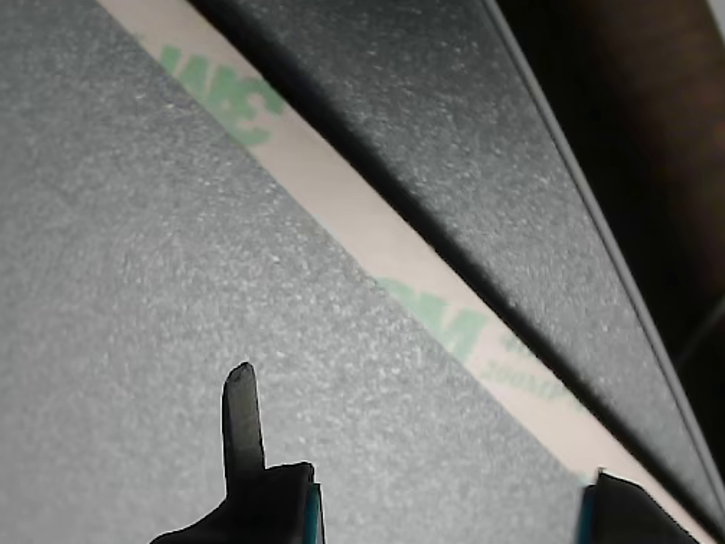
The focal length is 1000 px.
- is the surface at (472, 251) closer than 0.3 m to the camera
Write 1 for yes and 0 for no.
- 1
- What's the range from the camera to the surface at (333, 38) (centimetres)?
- Around 16.2 cm
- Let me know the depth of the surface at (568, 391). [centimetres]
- Around 18.6 cm
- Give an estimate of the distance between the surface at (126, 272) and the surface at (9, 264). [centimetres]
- Around 2.4 cm
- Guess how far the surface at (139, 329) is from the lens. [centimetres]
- Around 18.3 cm
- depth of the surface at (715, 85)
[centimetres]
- Around 45.1 cm
